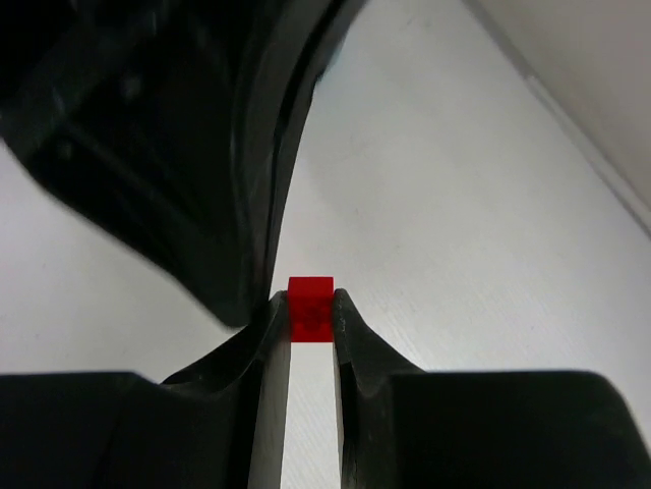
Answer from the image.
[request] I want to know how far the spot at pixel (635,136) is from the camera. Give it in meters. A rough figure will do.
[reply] It's 0.37 meters away.
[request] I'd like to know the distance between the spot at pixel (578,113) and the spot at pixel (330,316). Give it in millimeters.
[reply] It comes to 382 millimeters.
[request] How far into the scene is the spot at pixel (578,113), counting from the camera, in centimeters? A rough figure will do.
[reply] The spot at pixel (578,113) sits about 39 centimeters away.
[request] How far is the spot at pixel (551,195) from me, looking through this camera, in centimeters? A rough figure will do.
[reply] Estimated at 36 centimeters.
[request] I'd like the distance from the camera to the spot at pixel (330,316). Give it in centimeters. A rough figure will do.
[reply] Roughly 14 centimeters.
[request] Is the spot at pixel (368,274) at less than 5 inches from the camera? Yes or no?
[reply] no
